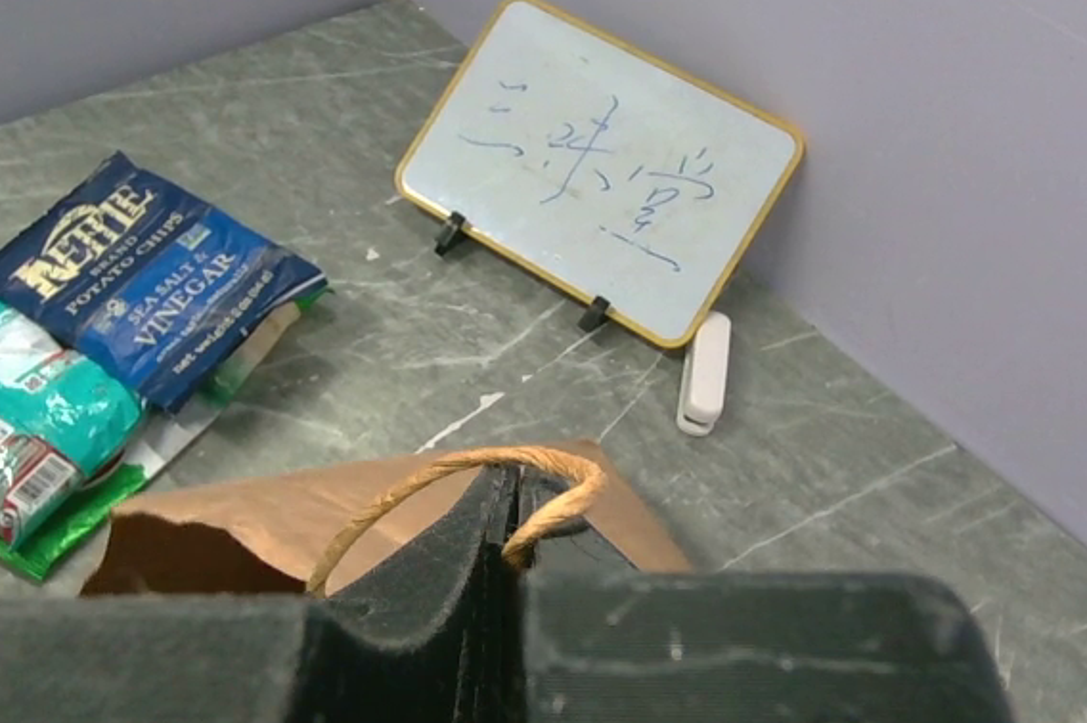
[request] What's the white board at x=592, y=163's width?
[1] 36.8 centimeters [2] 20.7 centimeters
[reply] [2] 20.7 centimeters
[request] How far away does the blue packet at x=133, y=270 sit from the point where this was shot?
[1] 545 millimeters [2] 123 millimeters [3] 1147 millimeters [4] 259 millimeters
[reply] [1] 545 millimeters
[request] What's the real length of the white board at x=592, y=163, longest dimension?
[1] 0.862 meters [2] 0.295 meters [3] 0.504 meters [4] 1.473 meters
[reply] [2] 0.295 meters
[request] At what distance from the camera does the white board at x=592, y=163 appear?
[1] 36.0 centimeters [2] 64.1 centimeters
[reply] [2] 64.1 centimeters
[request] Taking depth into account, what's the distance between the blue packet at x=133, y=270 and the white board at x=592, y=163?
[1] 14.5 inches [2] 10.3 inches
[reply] [1] 14.5 inches
